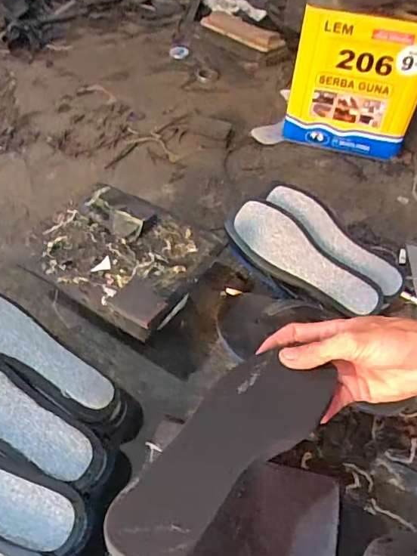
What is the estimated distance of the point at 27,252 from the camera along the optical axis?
0.58 meters

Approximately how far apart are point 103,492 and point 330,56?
820 millimetres

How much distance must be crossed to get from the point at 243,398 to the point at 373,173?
0.72 m

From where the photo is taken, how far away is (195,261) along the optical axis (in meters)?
0.59

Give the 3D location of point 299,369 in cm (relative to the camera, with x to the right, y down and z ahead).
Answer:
(8.6, 8.6, 44.4)

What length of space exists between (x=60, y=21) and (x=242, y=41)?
430mm

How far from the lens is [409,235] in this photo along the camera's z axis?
822mm

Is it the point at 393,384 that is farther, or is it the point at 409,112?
the point at 409,112

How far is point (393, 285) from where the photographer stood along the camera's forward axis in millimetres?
681

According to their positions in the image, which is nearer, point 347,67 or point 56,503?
point 56,503

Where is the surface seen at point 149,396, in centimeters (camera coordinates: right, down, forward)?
(-7.3, 14.9, 58.3)

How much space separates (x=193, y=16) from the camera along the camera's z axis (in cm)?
123.5

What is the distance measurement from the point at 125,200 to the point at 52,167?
0.27 meters

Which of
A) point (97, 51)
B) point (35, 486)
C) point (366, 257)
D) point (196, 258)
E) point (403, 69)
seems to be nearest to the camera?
point (35, 486)

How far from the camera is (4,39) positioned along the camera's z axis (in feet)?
3.47

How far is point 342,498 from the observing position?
47.6 centimetres

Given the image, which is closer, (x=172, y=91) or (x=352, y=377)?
(x=352, y=377)

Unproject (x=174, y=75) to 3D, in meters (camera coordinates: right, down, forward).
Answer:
(-0.081, -0.476, 1.111)

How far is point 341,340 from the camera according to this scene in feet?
1.40

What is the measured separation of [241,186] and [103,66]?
485 millimetres

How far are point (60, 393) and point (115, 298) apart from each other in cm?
12.0

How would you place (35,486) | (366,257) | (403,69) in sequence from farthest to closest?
1. (403,69)
2. (366,257)
3. (35,486)

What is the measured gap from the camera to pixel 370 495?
0.49m
